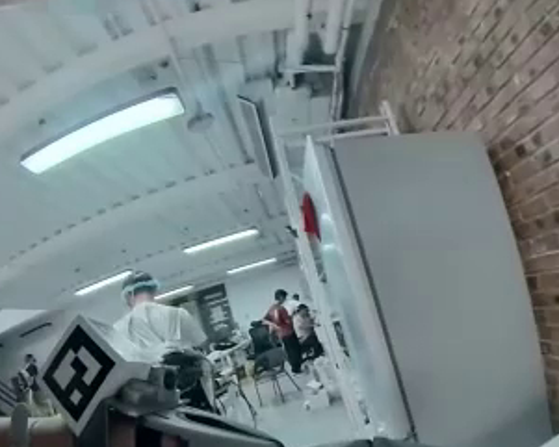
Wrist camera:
viewer distance to the spot at pixel (234, 141): 122.4 in
the spot at pixel (526, 362) z-depth: 21.4 in
the spot at pixel (526, 362)–the spot at pixel (168, 219) distance: 155.1 in
Euclidean the spot at pixel (437, 444)–the spot at pixel (407, 277): 19.1 in
